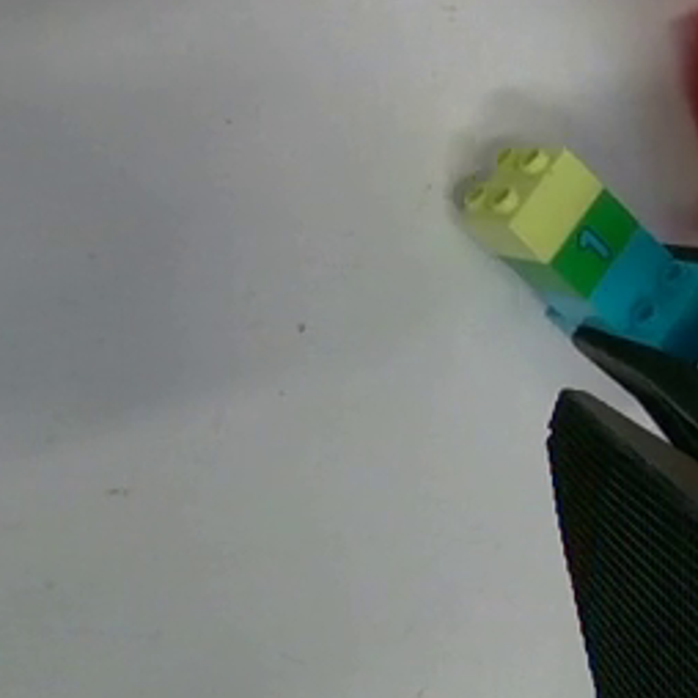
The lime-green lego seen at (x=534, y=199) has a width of 41 millimeters.
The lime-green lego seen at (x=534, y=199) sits 333 millimeters from the camera.
